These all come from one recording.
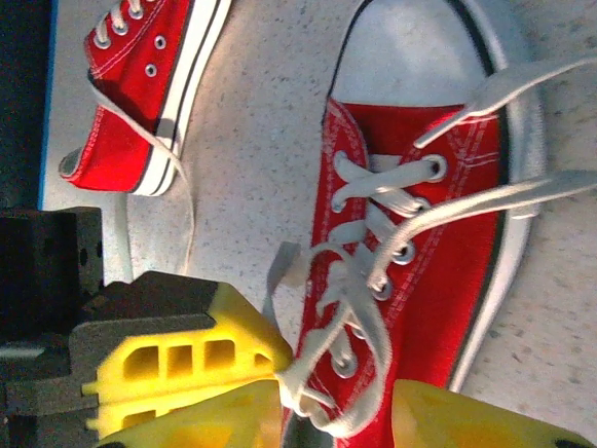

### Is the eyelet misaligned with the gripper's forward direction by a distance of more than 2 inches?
No

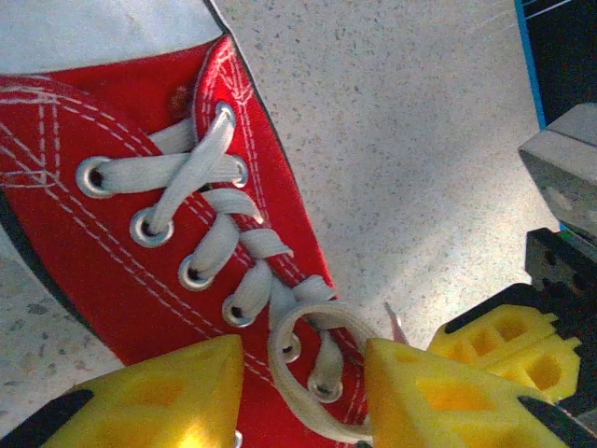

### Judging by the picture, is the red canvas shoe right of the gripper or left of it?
Left

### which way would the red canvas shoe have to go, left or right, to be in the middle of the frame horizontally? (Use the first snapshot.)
Right

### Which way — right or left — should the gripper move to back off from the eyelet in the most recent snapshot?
Right

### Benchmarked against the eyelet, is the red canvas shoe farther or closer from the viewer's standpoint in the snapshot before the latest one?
Farther

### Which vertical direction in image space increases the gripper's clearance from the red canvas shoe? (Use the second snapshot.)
Down

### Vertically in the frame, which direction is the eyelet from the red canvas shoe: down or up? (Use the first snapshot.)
Down

